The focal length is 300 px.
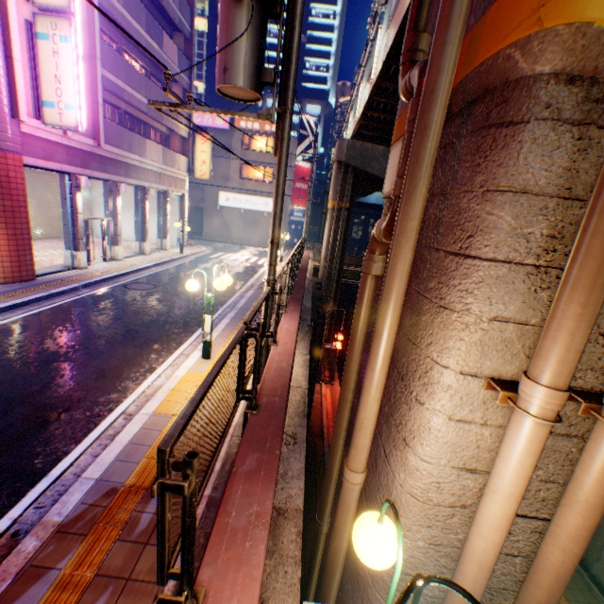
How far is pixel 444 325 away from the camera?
86.0 inches

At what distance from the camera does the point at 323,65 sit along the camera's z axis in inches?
2126

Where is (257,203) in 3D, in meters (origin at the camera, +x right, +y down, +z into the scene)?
(-5.01, -11.01, 33.72)

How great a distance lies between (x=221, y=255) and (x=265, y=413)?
73.9 feet

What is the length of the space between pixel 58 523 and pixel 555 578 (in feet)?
15.7

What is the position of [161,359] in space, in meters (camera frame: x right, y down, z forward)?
(-3.57, 1.45, 7.69)

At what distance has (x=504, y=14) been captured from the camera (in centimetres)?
176

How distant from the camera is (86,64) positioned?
507 inches

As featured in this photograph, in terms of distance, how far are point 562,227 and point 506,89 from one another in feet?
2.93

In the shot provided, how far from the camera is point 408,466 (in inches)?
98.3

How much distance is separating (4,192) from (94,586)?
12789 millimetres

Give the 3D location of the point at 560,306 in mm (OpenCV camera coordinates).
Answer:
(1424, 23, 1666)

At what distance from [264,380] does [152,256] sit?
17864mm

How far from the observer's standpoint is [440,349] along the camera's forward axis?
2.21 m

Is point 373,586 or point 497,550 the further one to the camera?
point 373,586

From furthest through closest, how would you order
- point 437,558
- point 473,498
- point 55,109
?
point 55,109
point 437,558
point 473,498

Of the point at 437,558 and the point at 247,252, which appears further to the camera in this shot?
the point at 247,252

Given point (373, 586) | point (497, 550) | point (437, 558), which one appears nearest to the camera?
point (497, 550)

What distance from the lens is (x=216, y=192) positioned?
111 feet

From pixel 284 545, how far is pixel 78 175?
16.2 m

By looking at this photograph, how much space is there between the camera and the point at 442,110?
208 cm

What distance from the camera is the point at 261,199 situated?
110ft

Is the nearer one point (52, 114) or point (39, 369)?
point (39, 369)
